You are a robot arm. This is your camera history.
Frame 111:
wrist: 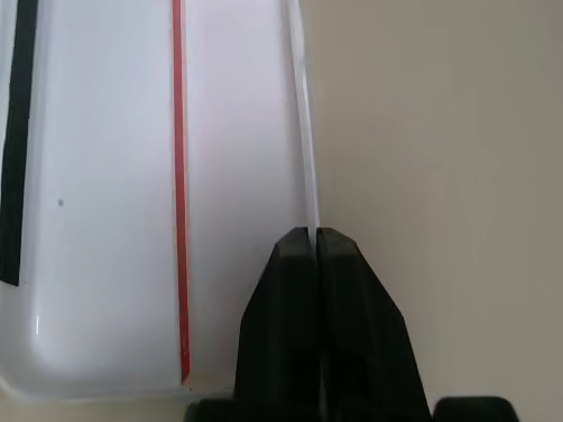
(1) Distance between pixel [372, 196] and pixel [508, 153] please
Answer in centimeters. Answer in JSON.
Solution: {"result_cm": 3.8}
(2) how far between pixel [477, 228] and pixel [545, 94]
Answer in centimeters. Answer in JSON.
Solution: {"result_cm": 4.6}
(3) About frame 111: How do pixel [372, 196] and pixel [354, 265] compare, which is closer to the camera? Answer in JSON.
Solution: {"result": "pixel [354, 265]"}
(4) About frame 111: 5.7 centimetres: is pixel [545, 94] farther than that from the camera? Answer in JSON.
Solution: {"result": true}
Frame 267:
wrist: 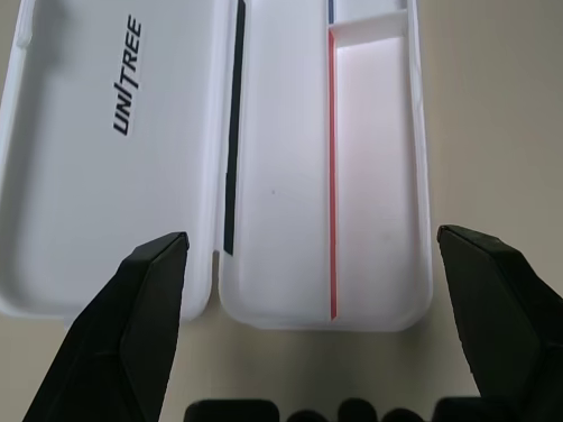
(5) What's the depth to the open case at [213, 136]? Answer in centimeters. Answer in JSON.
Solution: {"result_cm": 20.0}
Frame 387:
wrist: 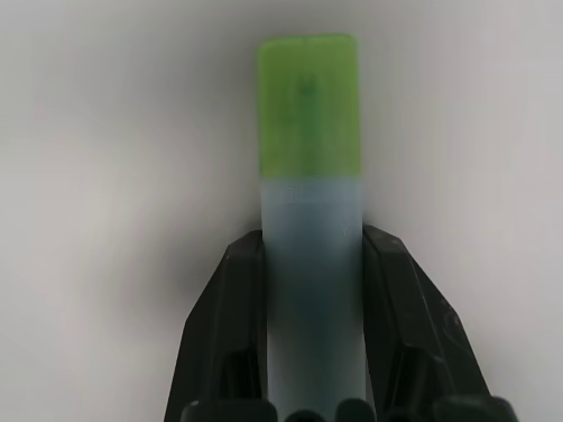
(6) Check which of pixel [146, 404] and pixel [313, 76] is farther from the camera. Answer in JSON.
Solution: {"result": "pixel [146, 404]"}
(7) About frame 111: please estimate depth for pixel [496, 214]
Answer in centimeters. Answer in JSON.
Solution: {"result_cm": 11.3}
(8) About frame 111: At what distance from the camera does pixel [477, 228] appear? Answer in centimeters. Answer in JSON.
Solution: {"result_cm": 11.2}
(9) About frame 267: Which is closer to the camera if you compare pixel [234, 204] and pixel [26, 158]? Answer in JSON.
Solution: {"result": "pixel [26, 158]"}
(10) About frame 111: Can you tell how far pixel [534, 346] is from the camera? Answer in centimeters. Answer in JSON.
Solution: {"result_cm": 10.4}
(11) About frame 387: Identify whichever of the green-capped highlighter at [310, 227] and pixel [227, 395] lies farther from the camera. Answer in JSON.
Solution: {"result": "green-capped highlighter at [310, 227]"}
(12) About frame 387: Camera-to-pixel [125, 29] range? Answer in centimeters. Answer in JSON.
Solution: {"result_cm": 12.6}
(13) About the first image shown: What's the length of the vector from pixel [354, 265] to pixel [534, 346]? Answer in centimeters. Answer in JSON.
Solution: {"result_cm": 4.9}
